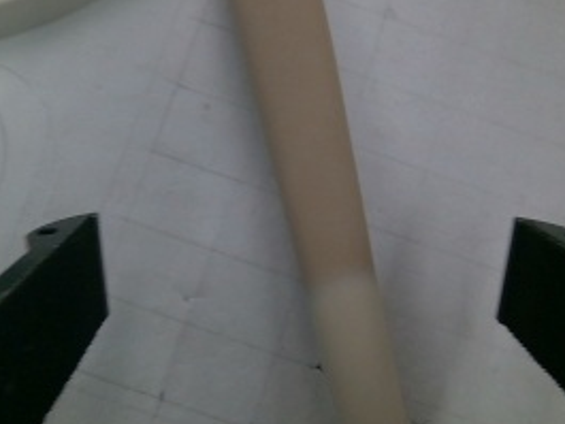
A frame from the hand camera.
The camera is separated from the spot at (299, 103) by 10.5 cm.
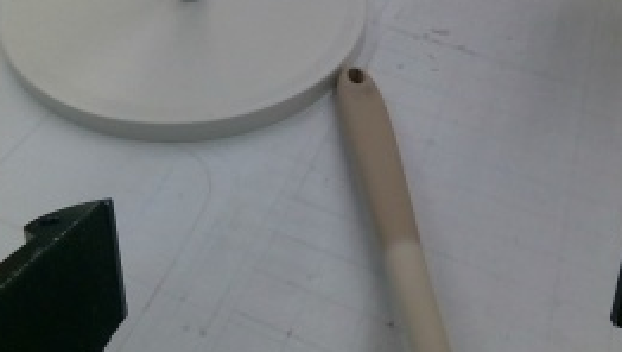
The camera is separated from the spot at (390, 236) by 20.3 cm.
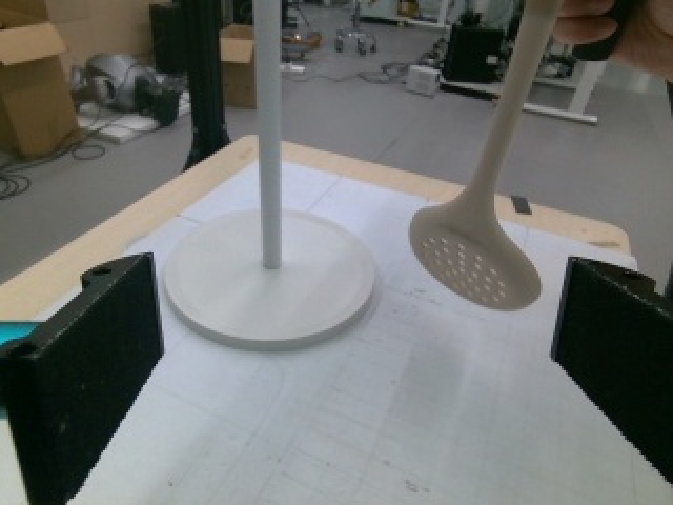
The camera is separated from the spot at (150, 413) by 32.5 cm.
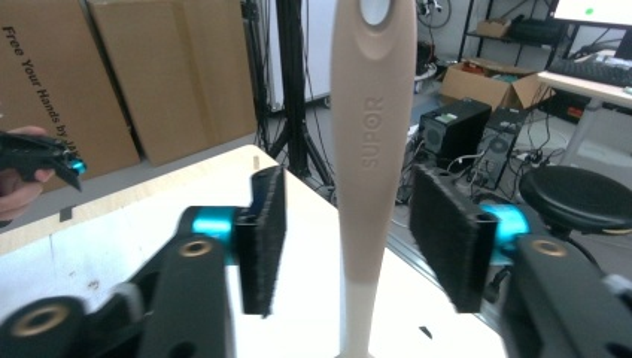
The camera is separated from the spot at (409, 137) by 202.0 cm.
